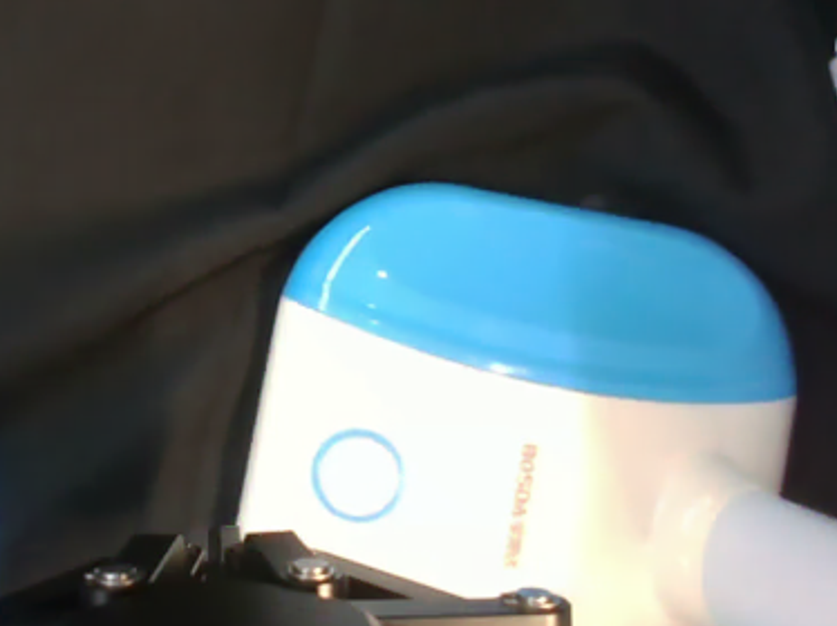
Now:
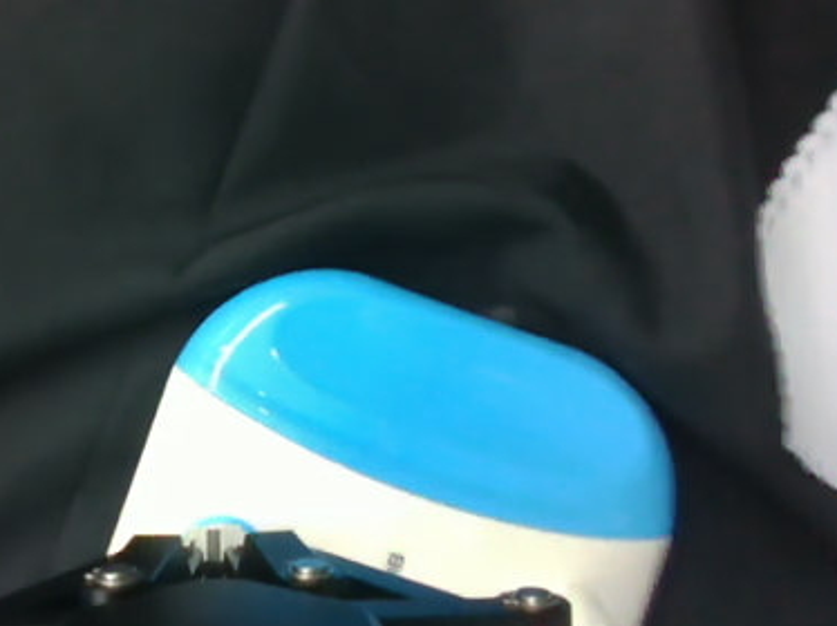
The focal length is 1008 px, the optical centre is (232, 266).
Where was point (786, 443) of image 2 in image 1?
out of view
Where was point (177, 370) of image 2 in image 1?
[286, 298]
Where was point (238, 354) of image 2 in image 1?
[343, 274]
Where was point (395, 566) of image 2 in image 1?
[529, 456]
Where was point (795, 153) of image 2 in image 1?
out of view
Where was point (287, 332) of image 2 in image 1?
[389, 248]
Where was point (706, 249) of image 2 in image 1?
[787, 106]
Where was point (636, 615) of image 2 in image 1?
[774, 467]
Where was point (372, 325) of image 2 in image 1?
[470, 227]
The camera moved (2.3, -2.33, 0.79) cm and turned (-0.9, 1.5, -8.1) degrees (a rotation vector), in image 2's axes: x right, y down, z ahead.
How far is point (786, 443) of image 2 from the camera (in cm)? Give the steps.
In image 1: out of view, so can't triangulate
Estimated depth ≈ 28.7 cm
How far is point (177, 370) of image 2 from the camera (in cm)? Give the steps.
In image 1: (286, 298)
Lens distortion: small
Corrected for the turn = (286, 298) rotated by (0.9, -1.5, 8.1) degrees = (256, 288)
Parallax in y = 288 - 370 = -82 px
Pixels from centre = 288 - 266 = 22 px
Depth = (focal length · move down - pixels from centre · move ahead) / parallax = (1008 · (-2.33) - 22 · 0.79) / (-82) = (-2348.64 - 17.38) / (-82) = -2366.02 / (-82) = 28.9 cm
